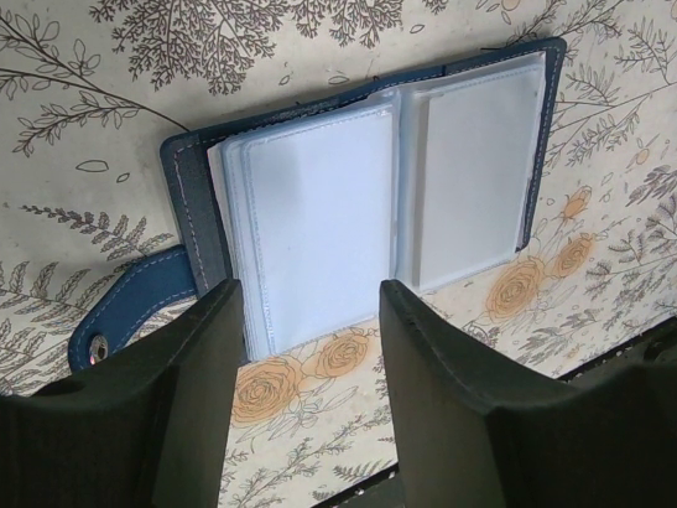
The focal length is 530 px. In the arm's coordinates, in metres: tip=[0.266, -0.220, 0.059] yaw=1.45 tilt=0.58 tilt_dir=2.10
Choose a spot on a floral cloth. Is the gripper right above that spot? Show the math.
Floral cloth: at (21, 42)
Going straight down, the gripper lands at: (262, 221)
Error right in the image ≈ -0.057 m
Error up in the image ≈ 0.062 m
Image right, in the arm's axes = (cos(yaw), sin(yaw)) = (cos(1.45), sin(1.45)) = (0.121, 0.993)
Image up, in the arm's axes = (-sin(yaw), cos(yaw)) = (-0.993, 0.121)
Move = error right × image right + error up × image up = -0.057 × (0.121, 0.993) + 0.062 × (-0.993, 0.121) = (-0.068, -0.049) m
Target = tip + move = (0.266, -0.220) + (-0.068, -0.049) = (0.198, -0.269) m
Length of the move = √((-0.068)² + (-0.049)²) = 0.084 m
Lined up (within 0.02 m)? 0.084 ≥ 0.02, so no
